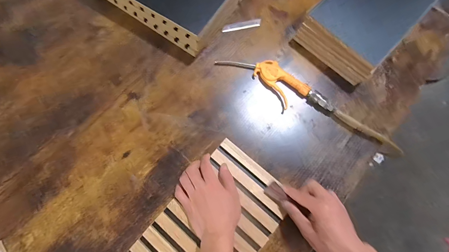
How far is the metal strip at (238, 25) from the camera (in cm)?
57.3
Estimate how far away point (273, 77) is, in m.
0.51
